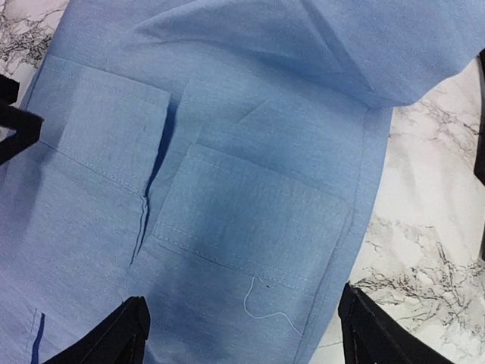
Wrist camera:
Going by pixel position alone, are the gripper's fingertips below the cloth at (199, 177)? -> Yes.
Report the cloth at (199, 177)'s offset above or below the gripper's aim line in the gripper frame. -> The gripper should go 0.027 m up.
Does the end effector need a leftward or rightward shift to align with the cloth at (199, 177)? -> Left, no doubt.
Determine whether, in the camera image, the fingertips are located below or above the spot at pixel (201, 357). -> In the camera image, the fingertips are above the spot at pixel (201, 357).
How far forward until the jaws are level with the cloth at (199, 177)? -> I'd say 0.067 m.
